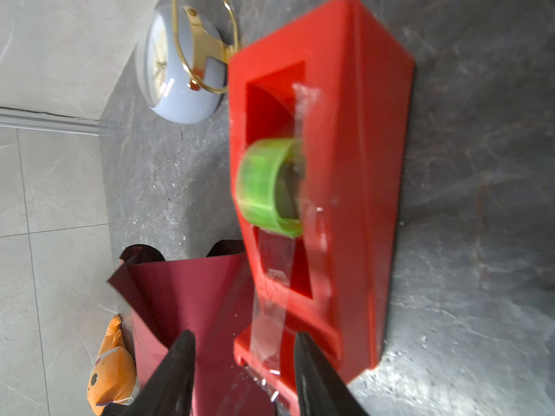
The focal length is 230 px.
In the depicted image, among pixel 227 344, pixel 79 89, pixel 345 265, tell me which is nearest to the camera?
pixel 345 265

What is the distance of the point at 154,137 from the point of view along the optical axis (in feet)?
1.089

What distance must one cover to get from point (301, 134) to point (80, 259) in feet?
2.669

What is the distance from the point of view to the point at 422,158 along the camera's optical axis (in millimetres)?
121

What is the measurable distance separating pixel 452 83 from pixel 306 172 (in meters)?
0.080

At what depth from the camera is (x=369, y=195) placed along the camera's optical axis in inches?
3.92

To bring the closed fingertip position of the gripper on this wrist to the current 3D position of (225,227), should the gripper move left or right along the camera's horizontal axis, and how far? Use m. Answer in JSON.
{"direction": "left", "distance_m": 0.039}

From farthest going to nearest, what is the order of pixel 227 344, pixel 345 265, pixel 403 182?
pixel 227 344 → pixel 403 182 → pixel 345 265

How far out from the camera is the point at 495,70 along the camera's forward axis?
10.4cm

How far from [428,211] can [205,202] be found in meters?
0.200

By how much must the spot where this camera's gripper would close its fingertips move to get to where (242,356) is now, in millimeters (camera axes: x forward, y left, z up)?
(25, 4, -21)

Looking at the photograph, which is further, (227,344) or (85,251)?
(85,251)

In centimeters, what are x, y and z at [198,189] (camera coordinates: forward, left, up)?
(26.0, 9.3, 2.0)

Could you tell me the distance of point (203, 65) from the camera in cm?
18.0

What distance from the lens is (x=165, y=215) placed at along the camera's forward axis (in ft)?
1.079

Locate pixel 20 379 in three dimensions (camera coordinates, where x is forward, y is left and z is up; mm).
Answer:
(507, 658, -414)

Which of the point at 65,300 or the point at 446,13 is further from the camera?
the point at 65,300

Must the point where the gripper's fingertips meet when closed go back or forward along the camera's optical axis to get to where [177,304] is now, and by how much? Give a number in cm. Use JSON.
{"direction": "forward", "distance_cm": 5.6}

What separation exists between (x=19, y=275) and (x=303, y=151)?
0.825 metres

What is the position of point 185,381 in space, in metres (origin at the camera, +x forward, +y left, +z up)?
(0.074, 0.031, -0.055)

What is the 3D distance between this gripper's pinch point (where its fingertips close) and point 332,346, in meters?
0.041

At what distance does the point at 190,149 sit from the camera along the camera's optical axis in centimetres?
26.4

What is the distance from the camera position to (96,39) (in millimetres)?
361

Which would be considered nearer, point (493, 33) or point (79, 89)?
point (493, 33)

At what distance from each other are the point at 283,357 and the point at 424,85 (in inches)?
5.32

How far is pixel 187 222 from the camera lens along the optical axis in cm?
28.4

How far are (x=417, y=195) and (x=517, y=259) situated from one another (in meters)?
0.040
